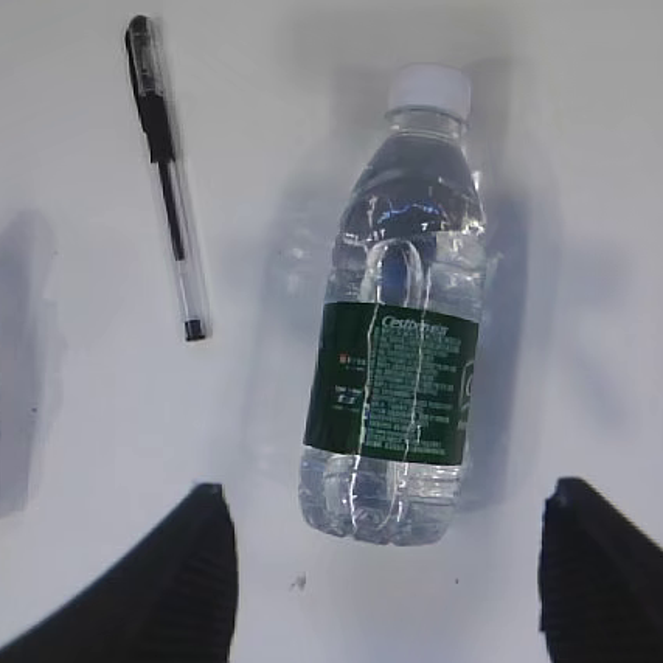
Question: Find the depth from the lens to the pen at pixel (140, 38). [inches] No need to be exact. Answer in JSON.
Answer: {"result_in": 14}

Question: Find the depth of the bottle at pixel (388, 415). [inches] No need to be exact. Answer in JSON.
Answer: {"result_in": 10}

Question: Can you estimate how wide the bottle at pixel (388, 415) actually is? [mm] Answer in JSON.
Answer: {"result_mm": 57}

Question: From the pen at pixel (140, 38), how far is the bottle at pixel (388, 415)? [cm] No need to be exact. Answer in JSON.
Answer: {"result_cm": 22}

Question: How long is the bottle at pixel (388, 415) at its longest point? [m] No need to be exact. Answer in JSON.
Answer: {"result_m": 0.18}

